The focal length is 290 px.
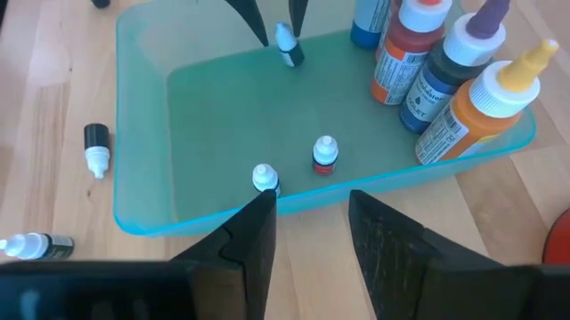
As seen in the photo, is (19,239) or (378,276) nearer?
(378,276)

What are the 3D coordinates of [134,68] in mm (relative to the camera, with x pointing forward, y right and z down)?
(229, -119, -74)

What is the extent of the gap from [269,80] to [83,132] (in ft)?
0.594

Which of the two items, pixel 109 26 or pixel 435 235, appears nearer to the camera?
pixel 435 235

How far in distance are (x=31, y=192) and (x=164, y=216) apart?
12.6cm

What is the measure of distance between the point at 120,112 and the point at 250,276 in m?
0.176

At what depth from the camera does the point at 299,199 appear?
171 millimetres

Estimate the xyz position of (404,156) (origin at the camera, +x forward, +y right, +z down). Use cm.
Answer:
(23.4, 9.9, -0.3)

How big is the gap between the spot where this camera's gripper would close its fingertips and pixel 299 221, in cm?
11.7

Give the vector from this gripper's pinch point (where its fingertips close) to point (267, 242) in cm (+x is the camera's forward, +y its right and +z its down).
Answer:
(-2.8, -1.5, 0.5)

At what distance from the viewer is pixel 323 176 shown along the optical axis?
233mm

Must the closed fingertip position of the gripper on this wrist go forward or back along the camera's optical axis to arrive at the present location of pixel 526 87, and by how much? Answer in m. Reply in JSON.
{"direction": "forward", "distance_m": 0.029}

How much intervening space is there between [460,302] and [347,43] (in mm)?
274

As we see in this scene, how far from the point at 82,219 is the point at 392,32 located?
27.8 cm

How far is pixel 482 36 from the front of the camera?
15.4cm

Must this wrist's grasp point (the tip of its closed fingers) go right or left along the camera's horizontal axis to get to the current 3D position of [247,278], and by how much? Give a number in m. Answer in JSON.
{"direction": "left", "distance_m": 0.018}

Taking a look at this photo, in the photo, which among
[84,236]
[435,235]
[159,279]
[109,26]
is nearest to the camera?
[159,279]

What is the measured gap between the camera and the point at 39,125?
0.274 meters

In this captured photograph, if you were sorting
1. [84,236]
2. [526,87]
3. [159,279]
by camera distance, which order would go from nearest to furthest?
[159,279]
[526,87]
[84,236]

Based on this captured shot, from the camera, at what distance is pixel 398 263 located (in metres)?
0.069

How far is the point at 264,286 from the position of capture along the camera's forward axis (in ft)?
0.269

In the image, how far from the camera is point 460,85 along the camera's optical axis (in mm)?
177

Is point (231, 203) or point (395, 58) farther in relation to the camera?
point (231, 203)

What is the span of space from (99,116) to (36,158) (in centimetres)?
6.5

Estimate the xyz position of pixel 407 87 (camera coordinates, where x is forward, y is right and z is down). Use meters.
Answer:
(0.227, 0.098, -0.057)

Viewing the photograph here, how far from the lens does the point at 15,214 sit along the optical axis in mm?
240

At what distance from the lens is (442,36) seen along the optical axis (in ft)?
0.595
